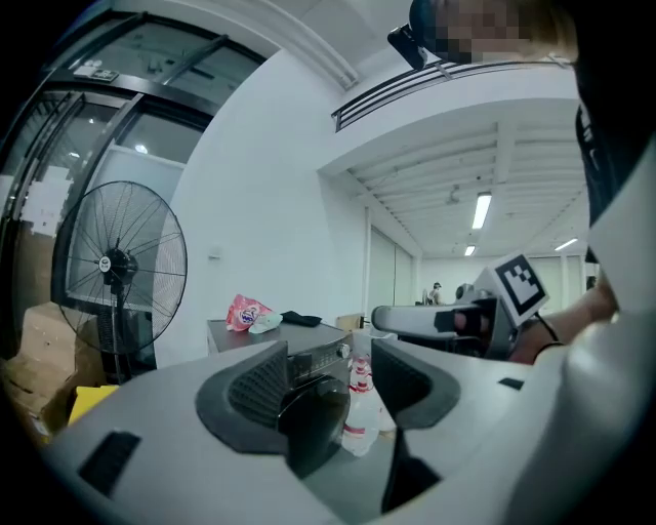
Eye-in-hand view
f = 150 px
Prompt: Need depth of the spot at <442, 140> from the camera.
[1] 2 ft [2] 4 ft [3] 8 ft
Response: 2

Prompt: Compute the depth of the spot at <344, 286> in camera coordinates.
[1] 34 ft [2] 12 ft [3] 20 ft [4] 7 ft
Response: 4

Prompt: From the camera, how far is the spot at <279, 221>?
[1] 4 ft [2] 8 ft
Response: 1

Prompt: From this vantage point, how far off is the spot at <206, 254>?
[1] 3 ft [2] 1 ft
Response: 1

